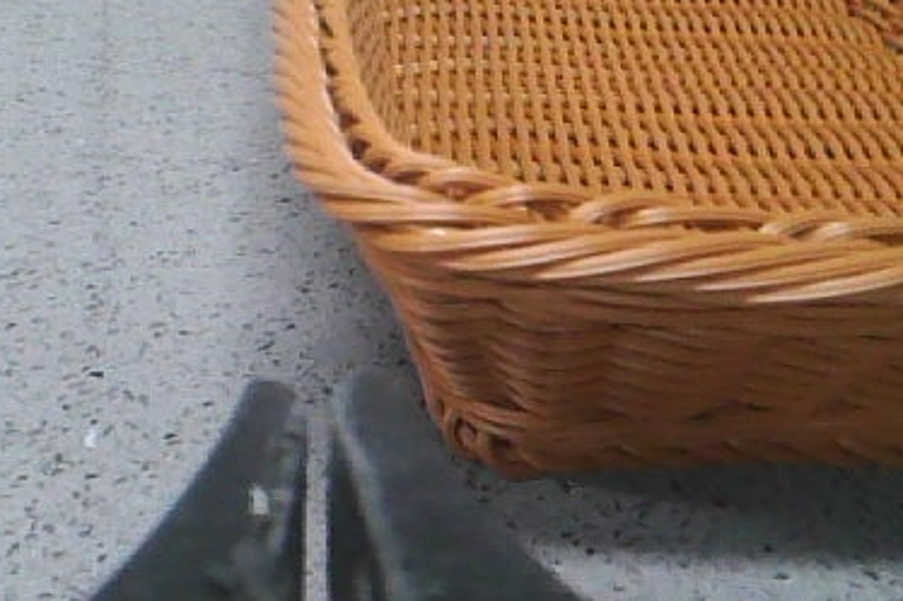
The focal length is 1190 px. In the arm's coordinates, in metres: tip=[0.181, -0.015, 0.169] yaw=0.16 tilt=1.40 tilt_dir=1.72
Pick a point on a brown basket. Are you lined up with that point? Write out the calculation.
Brown basket: pixel (686, 90)
Where the gripper would land, going straight down: (311, 519)
Error right in the image ≈ 0.118 m
Error up in the image ≈ 0.233 m
Image right, in the arm's axes = (cos(yaw), sin(yaw)) = (cos(0.16), sin(0.16)) = (0.987, 0.159)
Image up, in the arm's axes = (-sin(yaw), cos(yaw)) = (-0.159, 0.987)
Move = error right × image right + error up × image up = 0.118 × (0.987, 0.159) + 0.233 × (-0.159, 0.987) = (0.079, 0.249) m
New position = tip + move = (0.181, -0.015) + (0.079, 0.249) = (0.260, 0.234) m
Length of the move = √(0.079² + 0.249²) = 0.261 m
Lined up (within 0.02 m)? 0.261 ≥ 0.02, so no
